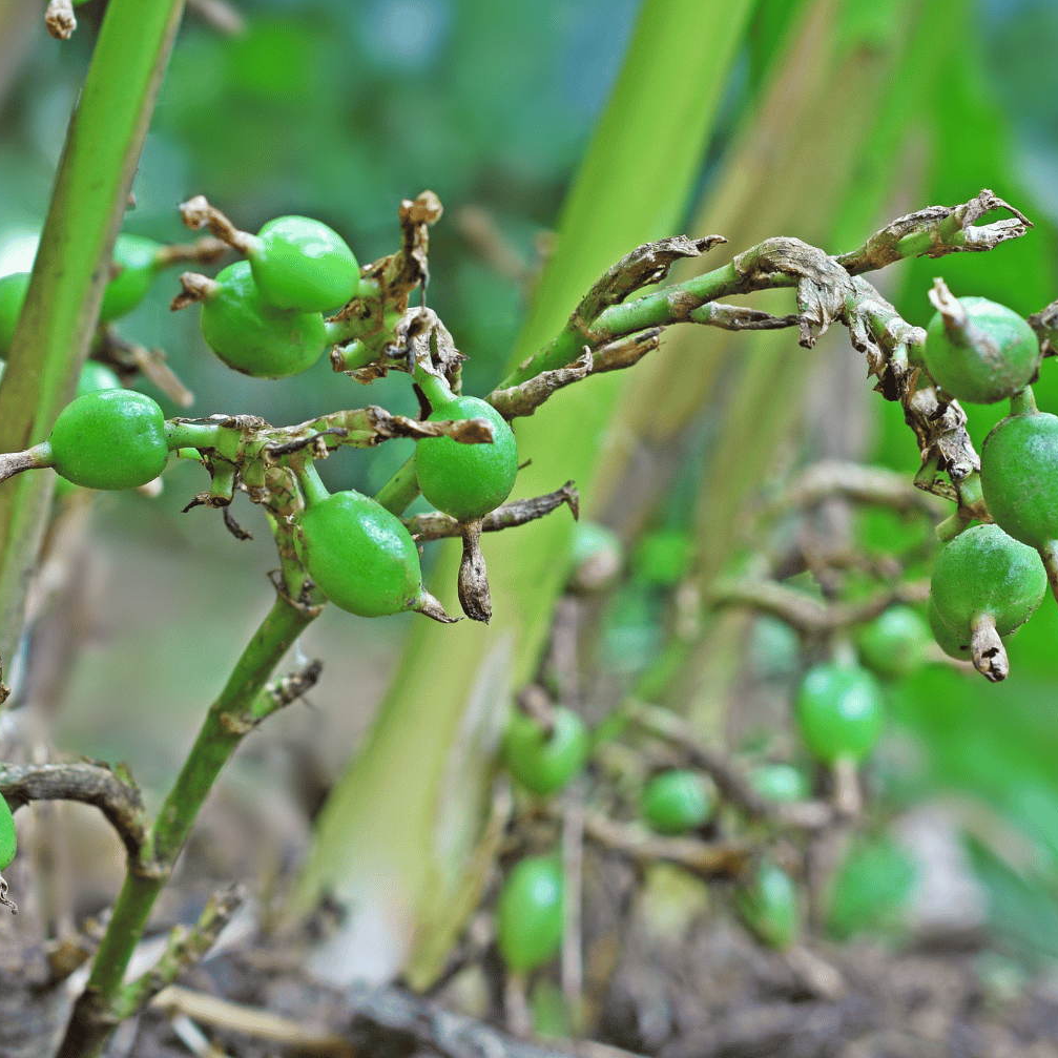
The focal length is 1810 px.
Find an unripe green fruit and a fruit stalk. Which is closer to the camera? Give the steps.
Unripe green fruit: at (1035, 477), depth ≈ 18.8 cm
Fruit stalk: at (179, 820), depth ≈ 24.0 cm
Depths: 18.8 < 24.0
Closer: unripe green fruit
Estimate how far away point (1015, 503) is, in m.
0.19
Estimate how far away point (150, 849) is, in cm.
23.8
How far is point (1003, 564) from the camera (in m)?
0.20
